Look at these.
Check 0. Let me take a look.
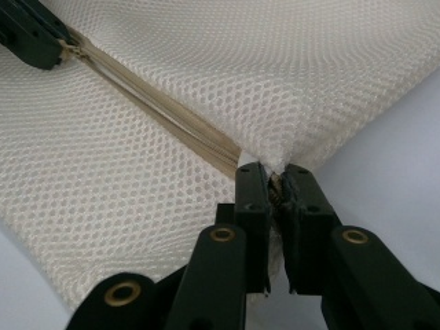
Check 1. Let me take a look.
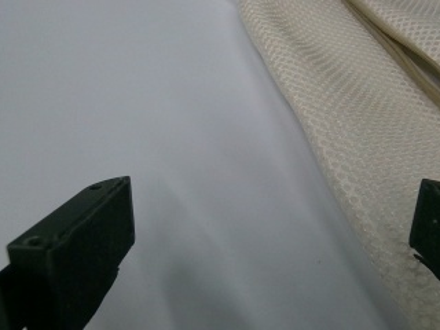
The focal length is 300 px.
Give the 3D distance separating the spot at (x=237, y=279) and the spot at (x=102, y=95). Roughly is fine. They're about 115mm apart.
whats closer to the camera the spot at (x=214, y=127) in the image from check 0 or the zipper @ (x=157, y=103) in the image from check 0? The spot at (x=214, y=127) in the image from check 0, by the look of it.
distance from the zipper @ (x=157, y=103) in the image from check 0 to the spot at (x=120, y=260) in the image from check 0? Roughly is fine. About 78mm.
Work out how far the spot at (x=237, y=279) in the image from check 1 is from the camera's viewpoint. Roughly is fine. I'd say 109mm.
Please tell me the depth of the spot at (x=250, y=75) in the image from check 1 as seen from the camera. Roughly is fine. About 163mm from the camera.
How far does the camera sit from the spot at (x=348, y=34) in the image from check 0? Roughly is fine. Depth: 173mm.
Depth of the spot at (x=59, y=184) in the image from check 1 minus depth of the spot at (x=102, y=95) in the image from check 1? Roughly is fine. Looks like -27mm.
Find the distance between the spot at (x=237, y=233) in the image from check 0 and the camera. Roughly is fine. About 70mm.
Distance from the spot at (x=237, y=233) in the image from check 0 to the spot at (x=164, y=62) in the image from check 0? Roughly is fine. Best guess: 119mm.
